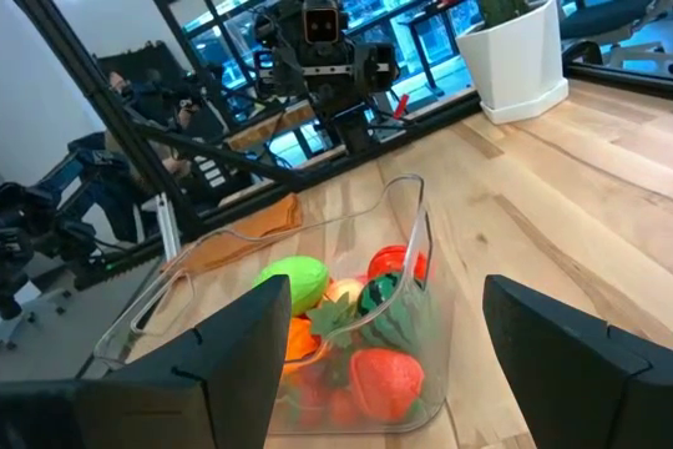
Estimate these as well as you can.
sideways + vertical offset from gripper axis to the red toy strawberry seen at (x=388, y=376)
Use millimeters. Right: 7 mm / down: 123 mm.
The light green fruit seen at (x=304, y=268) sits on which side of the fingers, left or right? Left.
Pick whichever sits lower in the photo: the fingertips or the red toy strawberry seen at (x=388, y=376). The red toy strawberry seen at (x=388, y=376).
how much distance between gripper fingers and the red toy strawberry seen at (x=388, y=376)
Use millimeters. 164 mm.
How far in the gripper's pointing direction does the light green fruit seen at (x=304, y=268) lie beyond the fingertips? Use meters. 0.197 m.
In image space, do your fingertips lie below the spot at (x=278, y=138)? Yes.
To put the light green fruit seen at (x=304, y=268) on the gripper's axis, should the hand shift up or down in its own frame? Down.
